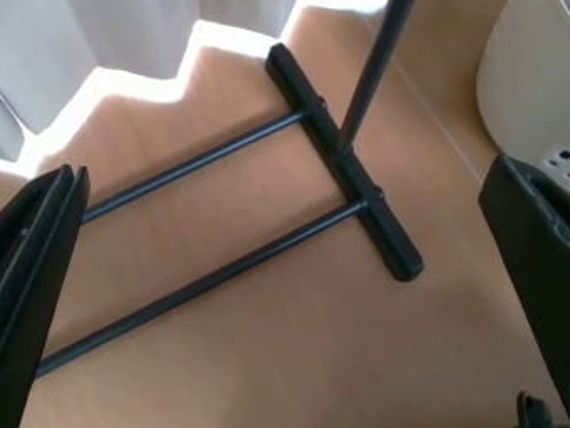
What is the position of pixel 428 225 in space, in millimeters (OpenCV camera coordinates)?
(201, 16, 802)

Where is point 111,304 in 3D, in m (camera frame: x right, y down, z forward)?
(-0.235, 0.122, 0.733)

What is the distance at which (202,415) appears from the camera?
27.37 inches

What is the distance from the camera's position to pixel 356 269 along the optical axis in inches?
30.45

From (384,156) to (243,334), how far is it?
0.333 m

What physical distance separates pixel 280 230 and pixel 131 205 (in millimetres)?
217

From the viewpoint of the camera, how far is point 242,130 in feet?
2.743

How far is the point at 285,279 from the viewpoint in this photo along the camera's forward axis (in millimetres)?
762

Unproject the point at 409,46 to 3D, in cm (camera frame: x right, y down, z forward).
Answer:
(20.1, -27.3, 91.0)

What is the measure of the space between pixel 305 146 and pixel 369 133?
100 millimetres

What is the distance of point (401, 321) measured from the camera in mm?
754

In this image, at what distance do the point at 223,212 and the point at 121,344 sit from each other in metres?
0.228

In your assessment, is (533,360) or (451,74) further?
(451,74)

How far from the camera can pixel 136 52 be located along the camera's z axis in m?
0.735

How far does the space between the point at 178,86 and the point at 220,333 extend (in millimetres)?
383

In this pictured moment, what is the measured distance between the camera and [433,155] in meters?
0.842

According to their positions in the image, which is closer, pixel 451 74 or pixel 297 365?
pixel 297 365

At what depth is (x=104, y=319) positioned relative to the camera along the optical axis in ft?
2.384

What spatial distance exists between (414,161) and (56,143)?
53.4 cm

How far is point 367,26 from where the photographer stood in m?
0.921
